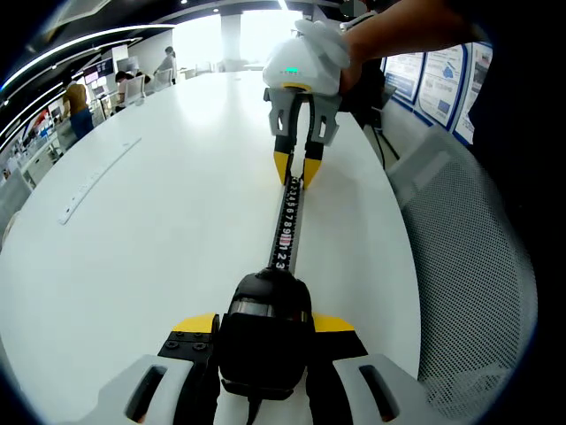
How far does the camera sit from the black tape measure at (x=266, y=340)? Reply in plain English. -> Roughly 0.068 metres.
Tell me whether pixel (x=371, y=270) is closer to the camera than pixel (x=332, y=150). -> yes
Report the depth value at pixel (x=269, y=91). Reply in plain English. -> 0.190 metres from the camera.
